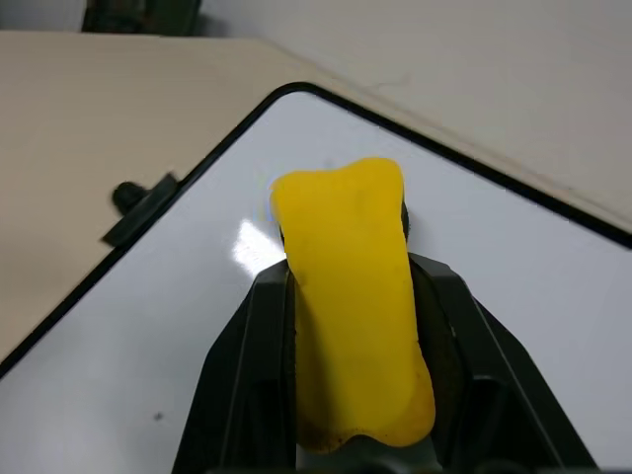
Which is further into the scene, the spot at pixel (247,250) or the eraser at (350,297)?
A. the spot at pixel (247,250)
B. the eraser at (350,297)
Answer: A.
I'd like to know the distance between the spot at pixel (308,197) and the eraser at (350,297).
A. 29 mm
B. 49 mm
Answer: A.
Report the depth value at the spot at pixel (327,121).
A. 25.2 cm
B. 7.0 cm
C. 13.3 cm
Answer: C.
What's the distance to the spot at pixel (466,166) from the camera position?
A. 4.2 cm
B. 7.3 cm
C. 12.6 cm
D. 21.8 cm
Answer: C.
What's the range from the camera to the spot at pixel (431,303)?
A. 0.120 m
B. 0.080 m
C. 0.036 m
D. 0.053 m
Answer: B.
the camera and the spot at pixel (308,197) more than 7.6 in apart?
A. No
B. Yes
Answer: A.
